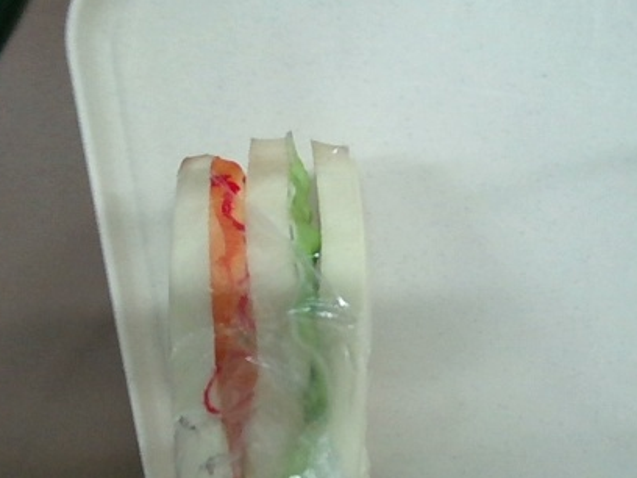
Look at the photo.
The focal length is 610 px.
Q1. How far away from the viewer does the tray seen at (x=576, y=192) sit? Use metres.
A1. I'd estimate 0.204 m.

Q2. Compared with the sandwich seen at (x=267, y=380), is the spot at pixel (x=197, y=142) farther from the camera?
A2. yes

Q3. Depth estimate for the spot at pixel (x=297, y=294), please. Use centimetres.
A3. The camera is 13.4 cm from the spot at pixel (x=297, y=294).

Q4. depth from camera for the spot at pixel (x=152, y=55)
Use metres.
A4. I'd say 0.218 m.

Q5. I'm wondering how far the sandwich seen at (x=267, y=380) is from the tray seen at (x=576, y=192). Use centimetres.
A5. I get 13.4 cm.

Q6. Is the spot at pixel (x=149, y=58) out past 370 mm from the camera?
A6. no

